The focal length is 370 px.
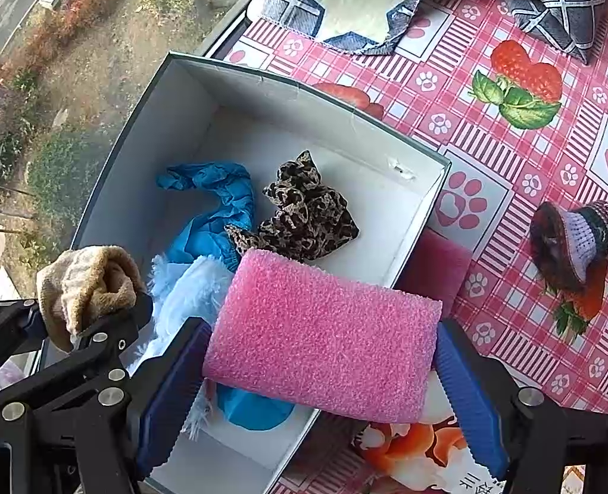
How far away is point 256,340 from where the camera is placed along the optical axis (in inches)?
4.19

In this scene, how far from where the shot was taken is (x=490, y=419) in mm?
67

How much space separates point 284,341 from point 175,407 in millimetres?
38

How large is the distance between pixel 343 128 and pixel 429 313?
0.156 meters

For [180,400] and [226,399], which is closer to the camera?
[180,400]

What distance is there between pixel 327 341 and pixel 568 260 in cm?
20.6

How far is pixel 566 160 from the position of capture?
0.251 m

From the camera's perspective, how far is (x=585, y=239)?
0.677 ft

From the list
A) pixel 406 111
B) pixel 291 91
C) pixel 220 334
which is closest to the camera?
pixel 220 334

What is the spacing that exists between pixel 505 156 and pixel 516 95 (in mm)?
59

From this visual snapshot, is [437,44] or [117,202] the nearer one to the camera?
[117,202]

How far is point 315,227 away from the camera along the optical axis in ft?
0.856

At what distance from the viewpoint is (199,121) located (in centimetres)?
29.6

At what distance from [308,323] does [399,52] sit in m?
0.271

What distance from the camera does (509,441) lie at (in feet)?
0.199

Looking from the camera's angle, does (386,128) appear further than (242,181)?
No

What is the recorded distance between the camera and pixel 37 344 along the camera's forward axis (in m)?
0.153

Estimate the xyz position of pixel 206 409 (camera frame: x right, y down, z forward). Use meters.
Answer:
(-0.086, 0.143, 0.292)

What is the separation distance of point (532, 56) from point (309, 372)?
0.334m

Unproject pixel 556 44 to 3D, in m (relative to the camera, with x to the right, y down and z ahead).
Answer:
(0.237, -0.188, 0.245)

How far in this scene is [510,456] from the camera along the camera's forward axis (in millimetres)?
57

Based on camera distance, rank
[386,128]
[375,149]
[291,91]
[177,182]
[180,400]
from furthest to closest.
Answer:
[177,182] → [375,149] → [291,91] → [386,128] → [180,400]

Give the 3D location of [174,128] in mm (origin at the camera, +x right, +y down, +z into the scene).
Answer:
(-104, -93, 269)
